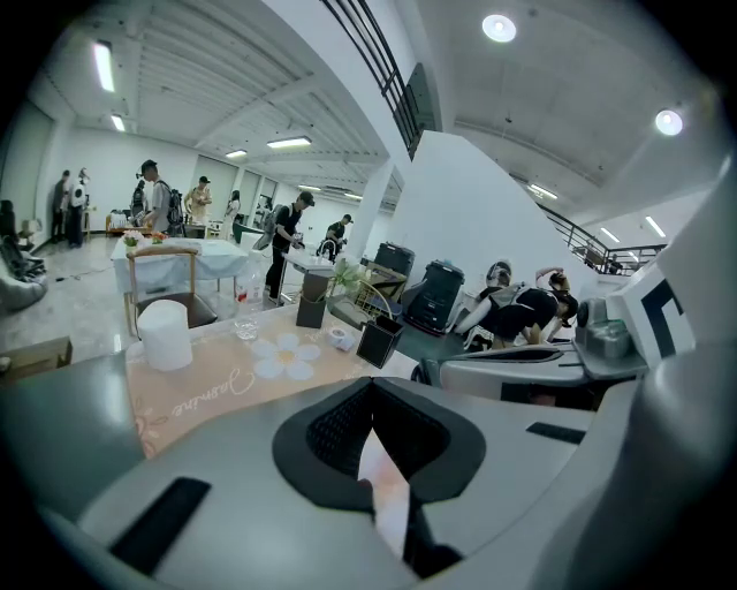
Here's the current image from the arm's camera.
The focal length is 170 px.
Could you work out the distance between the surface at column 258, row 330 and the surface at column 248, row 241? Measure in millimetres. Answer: Roughly 3810 mm.
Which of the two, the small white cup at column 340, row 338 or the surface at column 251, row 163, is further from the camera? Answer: The surface at column 251, row 163.
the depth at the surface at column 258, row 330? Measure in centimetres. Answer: Roughly 43.1 cm.
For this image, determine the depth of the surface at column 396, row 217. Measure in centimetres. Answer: Roughly 309.7 cm.
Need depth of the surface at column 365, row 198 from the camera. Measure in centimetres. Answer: Roughly 251.1 cm.
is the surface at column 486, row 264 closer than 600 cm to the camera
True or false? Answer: True.
